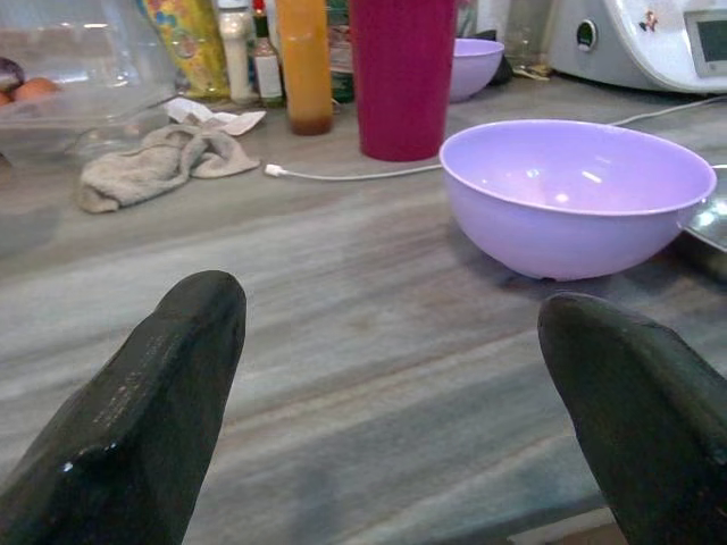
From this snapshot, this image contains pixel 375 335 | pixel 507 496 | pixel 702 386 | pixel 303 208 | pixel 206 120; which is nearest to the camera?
pixel 702 386

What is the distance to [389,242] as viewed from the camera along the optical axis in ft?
0.979

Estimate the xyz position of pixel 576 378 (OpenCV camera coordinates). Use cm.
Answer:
(4.0, 2.0, 8.8)

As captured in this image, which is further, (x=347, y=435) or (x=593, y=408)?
(x=347, y=435)

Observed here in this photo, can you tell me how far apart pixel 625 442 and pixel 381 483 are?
10.9 cm

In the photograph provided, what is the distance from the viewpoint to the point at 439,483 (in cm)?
16.2

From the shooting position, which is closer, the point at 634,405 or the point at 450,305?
the point at 634,405

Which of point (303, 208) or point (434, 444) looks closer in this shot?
point (434, 444)

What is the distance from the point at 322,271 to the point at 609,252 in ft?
0.500

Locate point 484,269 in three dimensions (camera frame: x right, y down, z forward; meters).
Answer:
(0.068, -0.001, 0.267)

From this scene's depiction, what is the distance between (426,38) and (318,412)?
1.015ft

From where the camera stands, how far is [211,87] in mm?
604

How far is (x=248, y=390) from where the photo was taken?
199 millimetres

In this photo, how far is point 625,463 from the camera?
73 millimetres

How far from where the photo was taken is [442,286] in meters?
0.256

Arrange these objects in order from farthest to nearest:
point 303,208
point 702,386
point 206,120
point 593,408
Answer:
1. point 206,120
2. point 303,208
3. point 593,408
4. point 702,386

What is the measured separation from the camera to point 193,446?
2.86 inches

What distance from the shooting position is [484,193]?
0.214 meters

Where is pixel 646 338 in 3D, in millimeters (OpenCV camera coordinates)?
(44, 10, 71)

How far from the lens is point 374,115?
40.6 cm

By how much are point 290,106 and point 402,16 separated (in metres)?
0.172

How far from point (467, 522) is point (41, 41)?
0.692m

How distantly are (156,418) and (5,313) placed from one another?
0.256m
